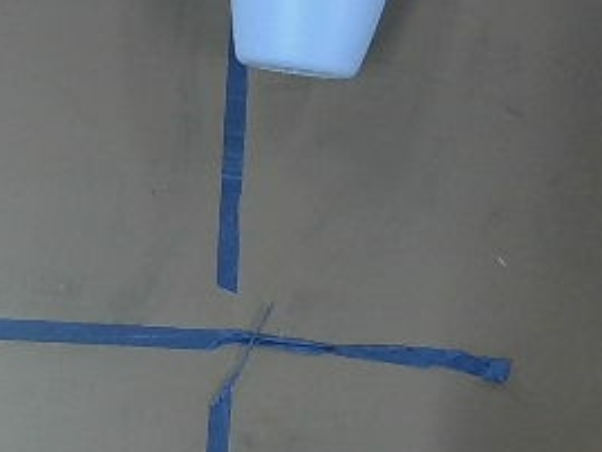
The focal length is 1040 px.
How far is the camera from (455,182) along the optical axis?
0.50 metres

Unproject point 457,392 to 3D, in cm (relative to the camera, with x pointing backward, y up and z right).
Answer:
(-49.5, -7.8, 7.2)

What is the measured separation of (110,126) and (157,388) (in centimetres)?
12.4

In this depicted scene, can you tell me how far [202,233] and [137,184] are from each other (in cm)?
3.8

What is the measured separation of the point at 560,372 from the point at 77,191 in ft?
0.79

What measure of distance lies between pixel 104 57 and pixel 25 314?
0.410ft

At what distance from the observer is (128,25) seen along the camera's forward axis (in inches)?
18.88

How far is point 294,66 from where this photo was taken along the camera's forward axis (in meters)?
0.43

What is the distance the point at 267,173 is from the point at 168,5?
9.0 cm

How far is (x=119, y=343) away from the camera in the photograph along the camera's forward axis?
47.5 centimetres

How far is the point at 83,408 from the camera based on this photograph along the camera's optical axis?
0.47m

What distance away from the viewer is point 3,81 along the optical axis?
47.1cm

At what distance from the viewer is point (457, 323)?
1.627 ft

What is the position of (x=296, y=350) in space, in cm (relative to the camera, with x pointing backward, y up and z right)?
(-48.6, -5.8, -0.2)

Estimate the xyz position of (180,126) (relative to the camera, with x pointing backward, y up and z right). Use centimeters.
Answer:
(-48.2, 4.6, -5.6)

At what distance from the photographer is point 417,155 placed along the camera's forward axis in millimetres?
495

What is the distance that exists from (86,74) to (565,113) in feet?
0.73

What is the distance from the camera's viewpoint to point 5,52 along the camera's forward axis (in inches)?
18.56
